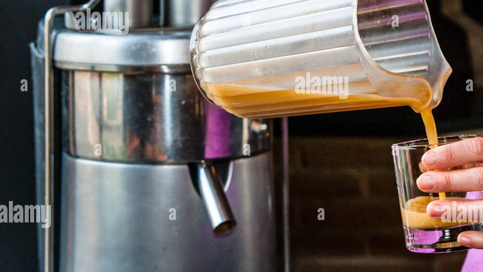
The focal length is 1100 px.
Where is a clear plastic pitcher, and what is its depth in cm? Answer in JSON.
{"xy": [319, 40], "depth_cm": 83.8}
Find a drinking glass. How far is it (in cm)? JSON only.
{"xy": [418, 202], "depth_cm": 86.6}
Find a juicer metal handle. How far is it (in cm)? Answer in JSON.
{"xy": [50, 119], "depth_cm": 114.4}
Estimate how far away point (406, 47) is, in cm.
90.0
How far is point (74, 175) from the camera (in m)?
1.148
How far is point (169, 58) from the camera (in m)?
1.087
